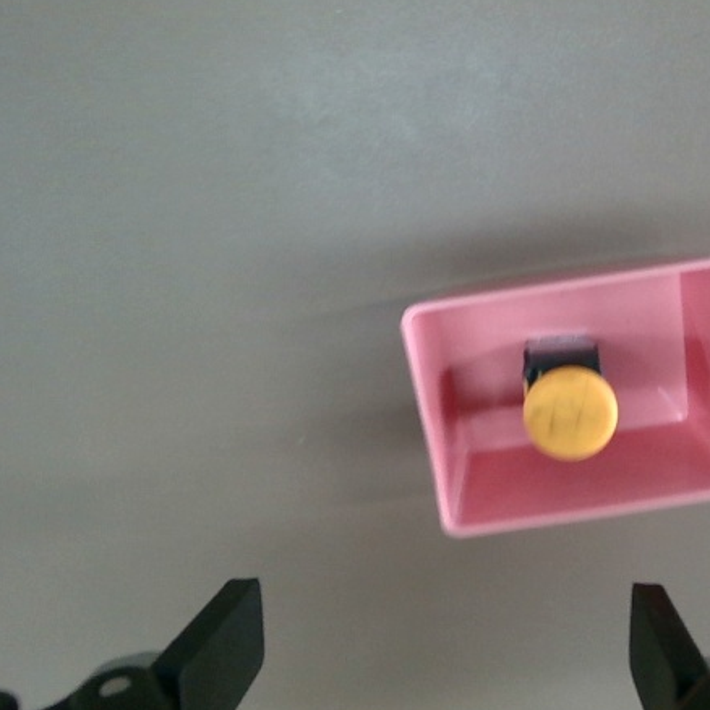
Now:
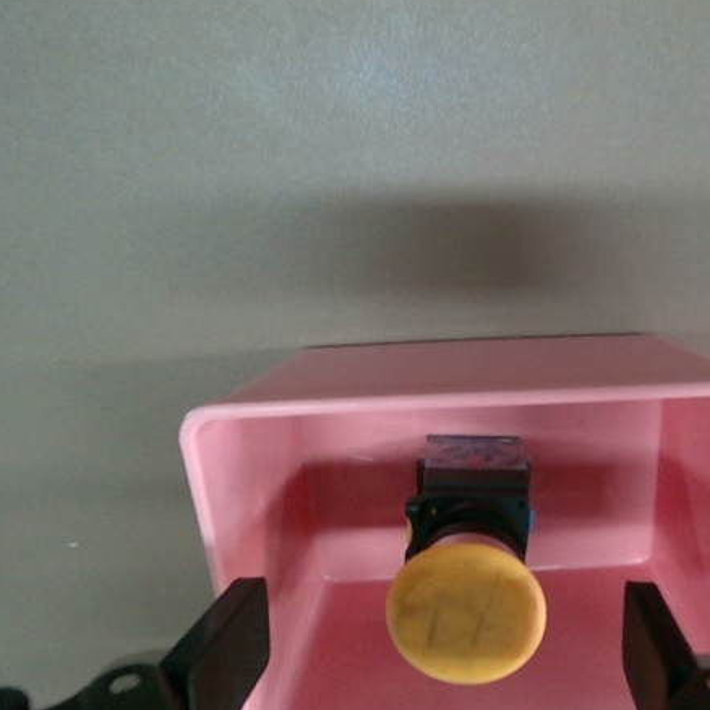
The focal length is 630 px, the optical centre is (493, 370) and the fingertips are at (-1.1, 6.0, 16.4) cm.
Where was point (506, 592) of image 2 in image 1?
[592, 392]
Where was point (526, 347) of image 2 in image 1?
[586, 267]
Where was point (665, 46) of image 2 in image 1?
[653, 66]
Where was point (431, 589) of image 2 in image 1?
[549, 395]
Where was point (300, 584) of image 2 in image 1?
[455, 444]
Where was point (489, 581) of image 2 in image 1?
[582, 387]
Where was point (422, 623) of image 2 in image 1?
[545, 418]
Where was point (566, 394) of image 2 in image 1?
[614, 276]
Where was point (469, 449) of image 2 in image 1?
[556, 340]
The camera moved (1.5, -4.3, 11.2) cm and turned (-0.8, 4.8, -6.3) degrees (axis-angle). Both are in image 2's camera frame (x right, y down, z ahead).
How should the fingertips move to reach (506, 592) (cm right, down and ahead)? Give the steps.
Same point in image 1: (592, 392)
Lens distortion: small
Corrected for the turn = (592, 392) rotated by (0.8, -4.8, 6.3) degrees = (536, 391)
Shift in y = 391 − 592 = -201 px
Pixels from centre = 391 − 370 = 21 px
Depth = (focal length × move down − pixels from centre × move ahead) / shift = (630 × (-4.3) − 21 × 11.2) / (-201) = (-2709 − 235.2) / (-201) = -2944.2 / (-201) = 14.6 cm
Right of the camera = (x − centre x) × depth / focal length = (506 − 493) × 14.6 / 630 = 0.3 cm
Down from the camera = (y − centre y) × depth / focal length = (592 − 370) × 14.6 / 630 = 5.1 cm
Offset = (right, down, depth) − fingertips = (0.3, 5.1, 14.6) − (-1.1, 6.0, 16.4) = (1.4, -0.9, -1.8) cm
Is that point where the fingertips would close? yes
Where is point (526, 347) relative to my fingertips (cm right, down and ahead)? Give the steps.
Same point in image 1: (586, 267)
Lens distortion: small
Corrected for the turn = (586, 267) rotated by (0.8, -4.8, 6.3) degrees = (544, 267)
Shift in y = 267 − 347 = -80 px
Pixels from centre = 267 − 370 = -103 px
Depth = (focal length × move down − pixels from centre × move ahead) / shift = (630 × (-4.3) − (-103) × 11.2) / (-80) = (-2709 − (-1153.6)) / (-80) = -1555.4 / (-80) = 19.4 cm
Right of the camera = (x − centre x) × depth / focal length = (526 − 493) × 19.4 / 630 = 1.0 cm
Down from the camera = (y − centre y) × depth / focal length = (347 − 370) × 19.4 / 630 = -0.7 cm
Offset = (right, down, depth) − fingertips = (1.0, -0.7, 19.4) − (-1.1, 6.0, 16.4) = (2.1, -6.7, 3.0) cm
Is that point where the fingertips would close? no
